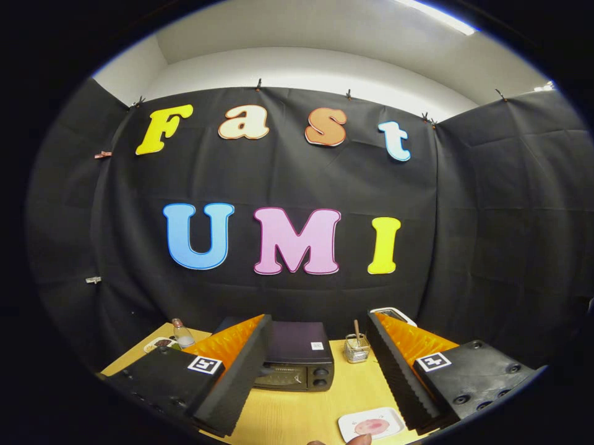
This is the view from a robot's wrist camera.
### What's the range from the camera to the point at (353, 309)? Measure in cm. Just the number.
80.2

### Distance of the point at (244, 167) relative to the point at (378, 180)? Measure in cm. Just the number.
58.5

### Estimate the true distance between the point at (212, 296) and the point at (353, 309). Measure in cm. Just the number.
63.7

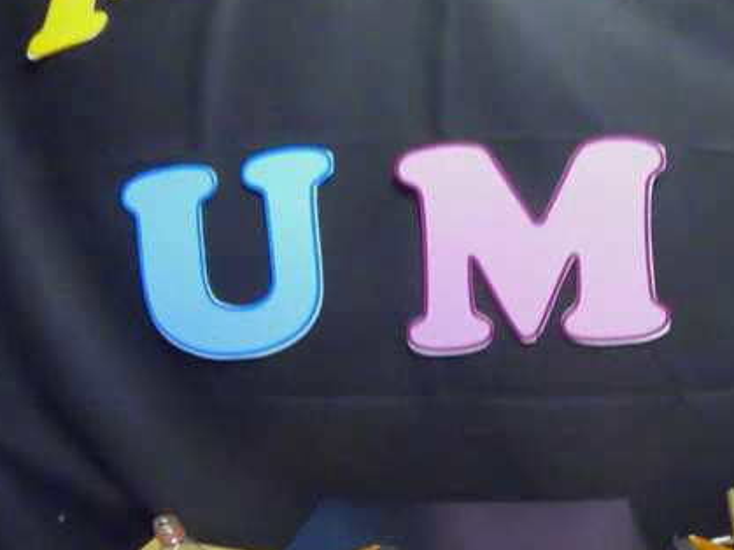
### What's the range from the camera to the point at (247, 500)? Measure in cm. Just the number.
89.5

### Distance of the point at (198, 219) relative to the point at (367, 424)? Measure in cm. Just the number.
44.5

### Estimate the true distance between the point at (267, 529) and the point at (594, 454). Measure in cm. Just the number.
58.4

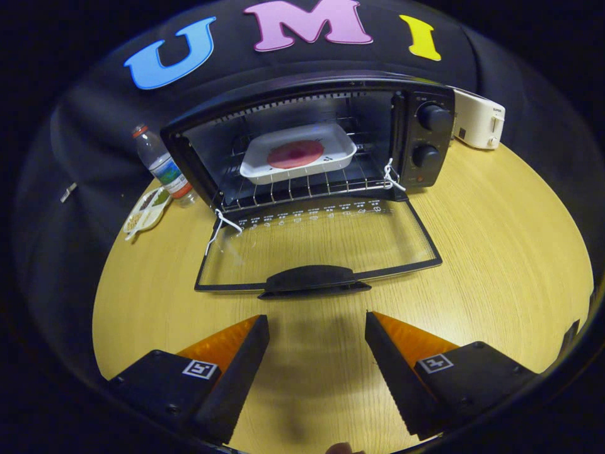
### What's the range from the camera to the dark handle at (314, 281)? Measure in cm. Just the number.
18.3

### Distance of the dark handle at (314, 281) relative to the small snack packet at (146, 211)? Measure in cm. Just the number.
51.7

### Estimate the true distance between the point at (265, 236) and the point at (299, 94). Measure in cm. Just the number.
20.5

